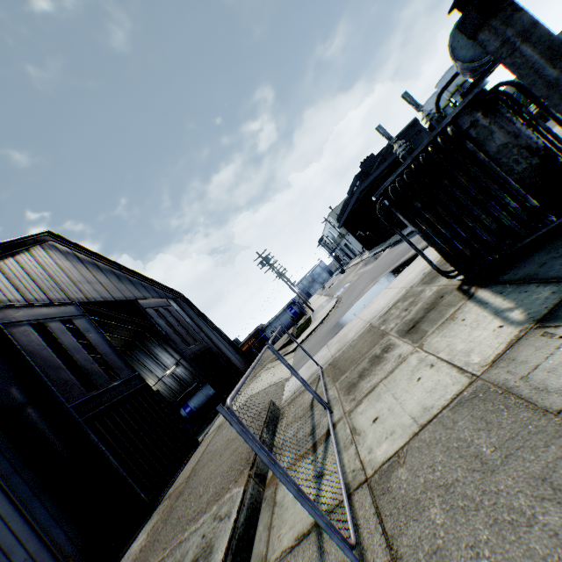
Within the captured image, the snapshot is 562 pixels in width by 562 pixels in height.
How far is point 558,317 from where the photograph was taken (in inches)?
140

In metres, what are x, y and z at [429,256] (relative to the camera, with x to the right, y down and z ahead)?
(5.91, -0.96, 11.16)

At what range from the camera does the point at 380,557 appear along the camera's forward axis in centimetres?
284

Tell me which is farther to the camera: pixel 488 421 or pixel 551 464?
pixel 488 421

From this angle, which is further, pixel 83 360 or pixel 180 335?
pixel 180 335

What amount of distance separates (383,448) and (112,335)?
3026 centimetres

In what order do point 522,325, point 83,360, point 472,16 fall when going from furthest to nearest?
point 83,360 → point 522,325 → point 472,16

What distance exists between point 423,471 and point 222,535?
3.58 metres

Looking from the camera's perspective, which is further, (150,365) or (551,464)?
(150,365)

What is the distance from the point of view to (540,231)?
5.02m

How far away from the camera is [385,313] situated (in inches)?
379

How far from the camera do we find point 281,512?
191 inches

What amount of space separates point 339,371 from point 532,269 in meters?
5.32

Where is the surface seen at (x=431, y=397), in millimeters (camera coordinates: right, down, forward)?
(2259, 1745, 4215)

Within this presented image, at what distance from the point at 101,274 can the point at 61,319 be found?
746 cm

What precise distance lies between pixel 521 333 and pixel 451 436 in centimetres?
176

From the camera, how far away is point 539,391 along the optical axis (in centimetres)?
295

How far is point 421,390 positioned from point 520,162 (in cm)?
447

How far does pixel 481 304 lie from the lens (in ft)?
17.2

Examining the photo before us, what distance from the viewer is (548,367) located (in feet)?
10.1

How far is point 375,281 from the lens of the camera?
17.9m

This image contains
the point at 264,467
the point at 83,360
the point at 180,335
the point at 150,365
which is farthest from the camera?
the point at 150,365

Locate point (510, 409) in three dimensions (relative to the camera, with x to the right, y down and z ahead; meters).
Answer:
(2.48, 1.39, 3.04)
